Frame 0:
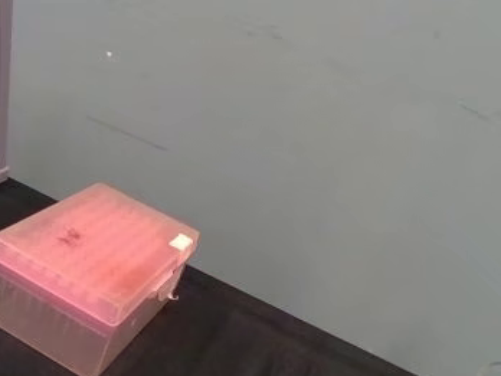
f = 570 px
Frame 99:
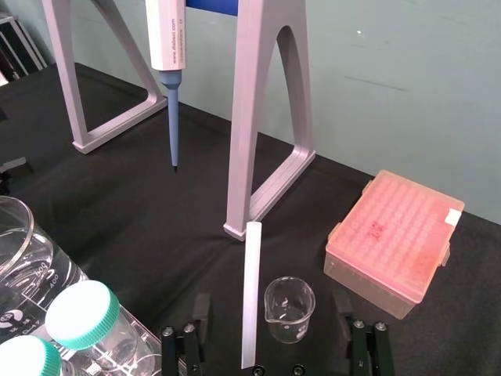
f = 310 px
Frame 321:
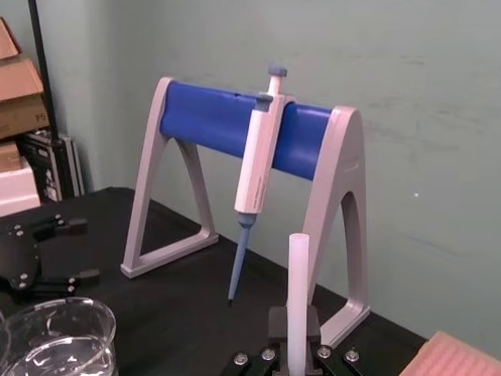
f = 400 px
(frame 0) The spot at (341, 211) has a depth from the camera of 0.691 m.
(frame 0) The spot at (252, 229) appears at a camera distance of 0.724 m.
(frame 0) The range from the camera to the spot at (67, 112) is 0.727 m.
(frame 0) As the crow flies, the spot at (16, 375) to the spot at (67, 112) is 0.505 m.
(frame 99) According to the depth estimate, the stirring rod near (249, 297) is 0.146 m from the camera.
